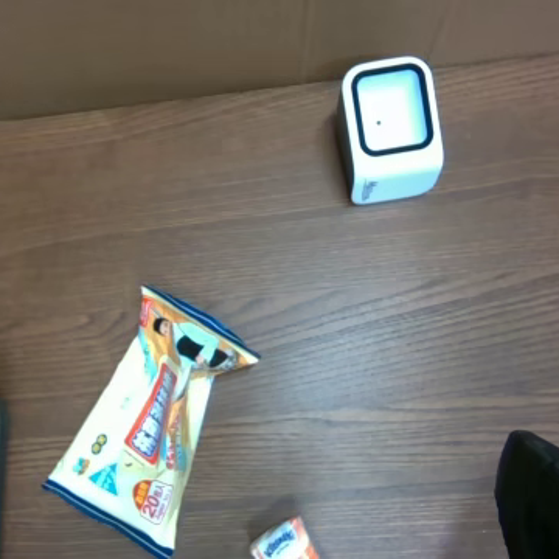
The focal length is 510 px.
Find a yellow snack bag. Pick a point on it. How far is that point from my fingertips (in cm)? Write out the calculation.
Where the fingertips would meet: pixel (219, 459), depth ≈ 9.5 cm
Yellow snack bag: pixel (120, 474), depth ≈ 46.2 cm
Ahead = object depth − fingertip depth = 46.2 − 9.5 = 36.7 cm
Right of the fingertips ≈ -9.4 cm
Down from the fingertips ≈ 14.4 cm
Total distance = √(ahead² + right² + down²) = √(36.7² + (-9.4)² + 14.4²) = 40.5 cm
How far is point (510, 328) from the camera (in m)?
0.501
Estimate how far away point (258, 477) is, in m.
0.482
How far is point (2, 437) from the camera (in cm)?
49.3
